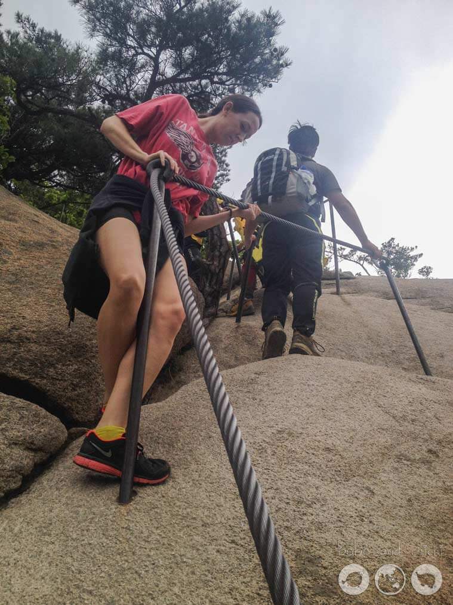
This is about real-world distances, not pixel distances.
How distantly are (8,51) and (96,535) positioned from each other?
316 inches

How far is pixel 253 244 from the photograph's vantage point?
491cm

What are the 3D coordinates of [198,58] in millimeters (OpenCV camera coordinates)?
(-490, -4259, 6812)

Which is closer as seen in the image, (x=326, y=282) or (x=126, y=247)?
(x=126, y=247)

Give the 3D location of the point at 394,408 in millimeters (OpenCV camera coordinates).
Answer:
(886, 554, 2053)

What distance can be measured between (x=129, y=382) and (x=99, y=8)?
7.79m

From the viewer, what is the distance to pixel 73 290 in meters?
1.65

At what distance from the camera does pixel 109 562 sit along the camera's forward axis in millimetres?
1007

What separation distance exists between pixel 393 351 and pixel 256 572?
339cm

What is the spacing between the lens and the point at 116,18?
267 inches

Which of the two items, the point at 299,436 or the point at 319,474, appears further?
the point at 299,436

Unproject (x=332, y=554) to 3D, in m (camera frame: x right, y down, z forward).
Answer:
(0.29, 0.68, 1.06)

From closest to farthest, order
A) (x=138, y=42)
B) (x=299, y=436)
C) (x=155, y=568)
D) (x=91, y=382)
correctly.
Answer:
(x=155, y=568) < (x=299, y=436) < (x=91, y=382) < (x=138, y=42)

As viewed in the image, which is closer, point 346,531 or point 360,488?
point 346,531

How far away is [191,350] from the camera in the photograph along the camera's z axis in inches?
160

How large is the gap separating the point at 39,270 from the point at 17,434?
1.58 meters

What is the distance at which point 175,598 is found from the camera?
909 mm

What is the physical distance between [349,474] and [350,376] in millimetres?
1008

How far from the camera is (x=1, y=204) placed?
153 inches

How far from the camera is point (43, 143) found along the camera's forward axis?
7461 mm

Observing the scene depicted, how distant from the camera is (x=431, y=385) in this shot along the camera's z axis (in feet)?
8.35

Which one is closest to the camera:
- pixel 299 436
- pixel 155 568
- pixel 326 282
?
pixel 155 568

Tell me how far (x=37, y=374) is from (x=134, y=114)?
1470mm
